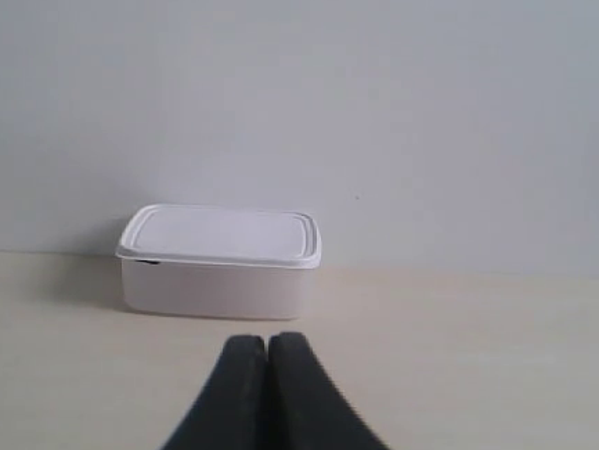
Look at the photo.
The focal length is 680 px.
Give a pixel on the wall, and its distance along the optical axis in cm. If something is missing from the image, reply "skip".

(257, 54), 66.2 cm

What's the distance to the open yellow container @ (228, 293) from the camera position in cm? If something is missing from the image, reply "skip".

skip

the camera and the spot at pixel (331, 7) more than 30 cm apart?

Yes.

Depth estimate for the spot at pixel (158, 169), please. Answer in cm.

It's about 70.8 cm away.

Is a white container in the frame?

Yes.

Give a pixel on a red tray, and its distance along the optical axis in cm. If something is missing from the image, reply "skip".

skip

